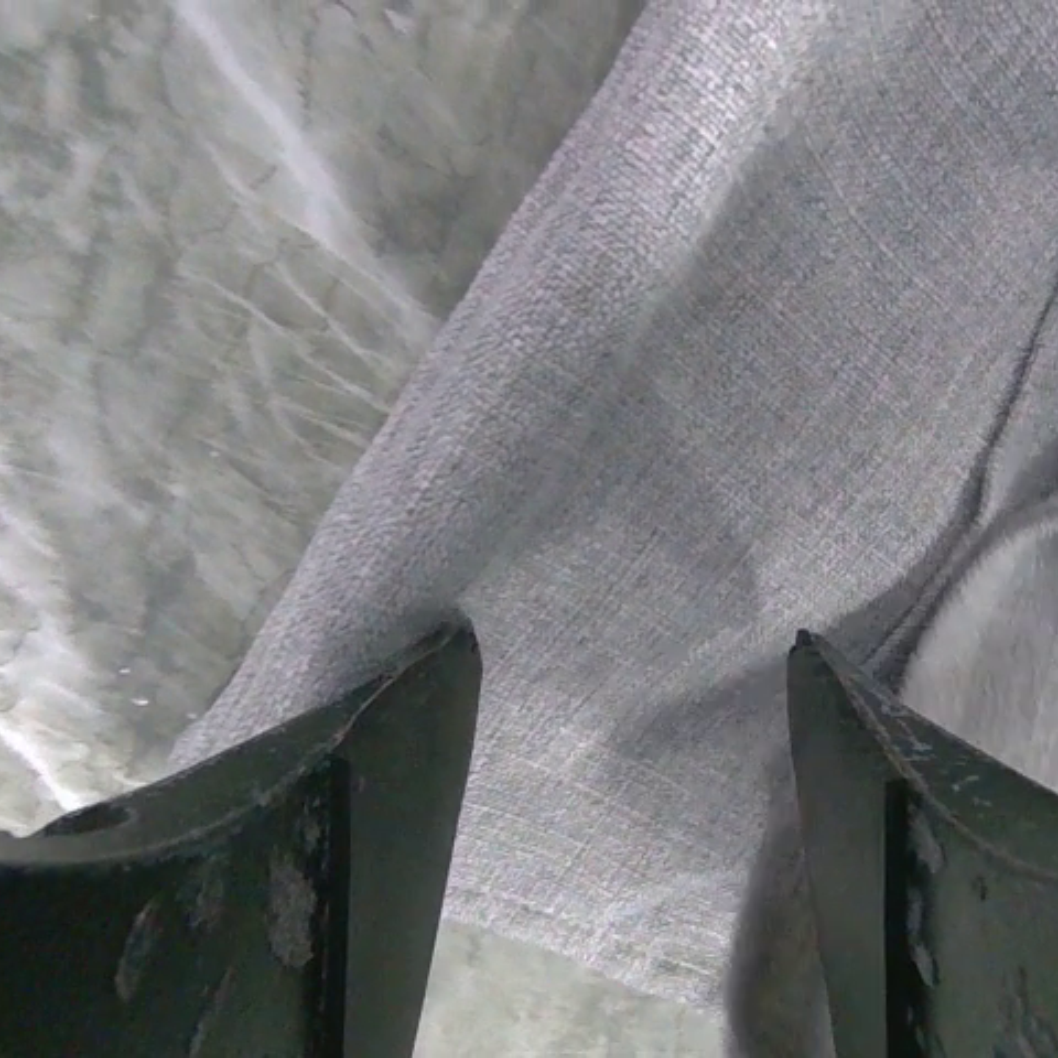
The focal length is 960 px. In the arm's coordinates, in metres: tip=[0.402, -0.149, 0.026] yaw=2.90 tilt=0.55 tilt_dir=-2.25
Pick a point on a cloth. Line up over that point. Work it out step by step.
Cloth: pixel (900, 221)
Going straight down, the gripper lands at: (617, 619)
Offset right in the image ≈ 0.044 m
Offset up in the image ≈ 0.062 m
Image right, in the arm's axes = (cos(yaw), sin(yaw)) = (cos(2.90), sin(2.90)) = (-0.971, 0.239)
Image up, in the arm's axes = (-sin(yaw), cos(yaw)) = (-0.239, -0.971)
Move = offset right × image right + offset up × image up = 0.044 × (-0.971, 0.239) + 0.062 × (-0.239, -0.971) = (-0.058, -0.050) m
New position = tip + move = (0.402, -0.149) + (-0.058, -0.050) = (0.344, -0.199) m
Distance to move = √((-0.058)² + (-0.050)²) = 0.077 m
Lined up before moving (within 0.02 m)? 0.077 ≥ 0.02, so no
